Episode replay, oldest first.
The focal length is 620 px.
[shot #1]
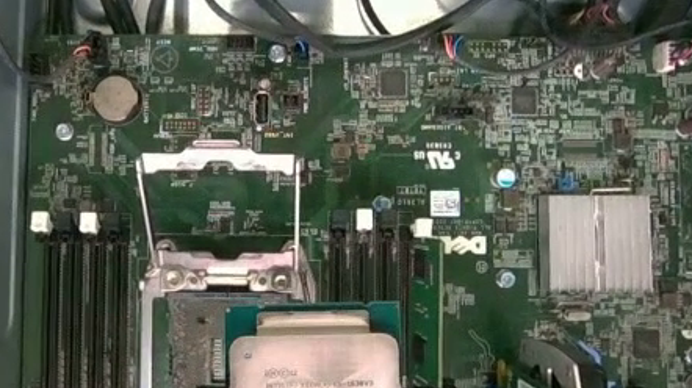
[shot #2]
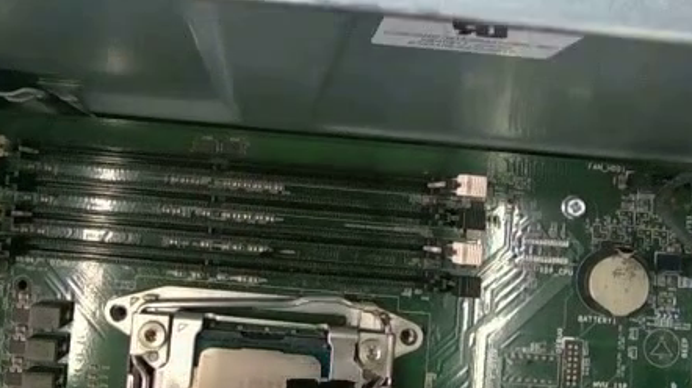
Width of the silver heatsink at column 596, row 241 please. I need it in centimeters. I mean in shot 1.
5 cm
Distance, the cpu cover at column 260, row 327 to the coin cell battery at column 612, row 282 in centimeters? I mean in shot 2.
11 cm
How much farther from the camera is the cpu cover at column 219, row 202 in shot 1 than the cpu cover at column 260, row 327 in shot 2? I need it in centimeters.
8 cm
